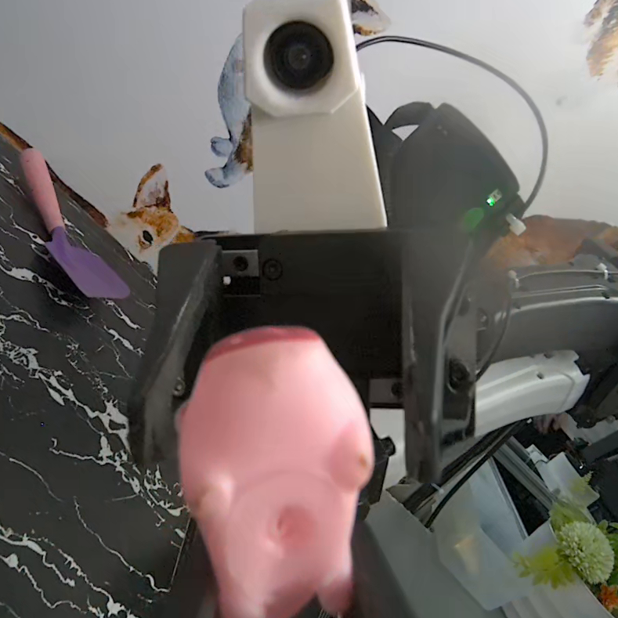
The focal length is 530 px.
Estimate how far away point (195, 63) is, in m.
0.65
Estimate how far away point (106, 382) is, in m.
0.46
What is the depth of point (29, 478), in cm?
34.6
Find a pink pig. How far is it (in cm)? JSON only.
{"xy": [276, 442], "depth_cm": 6.9}
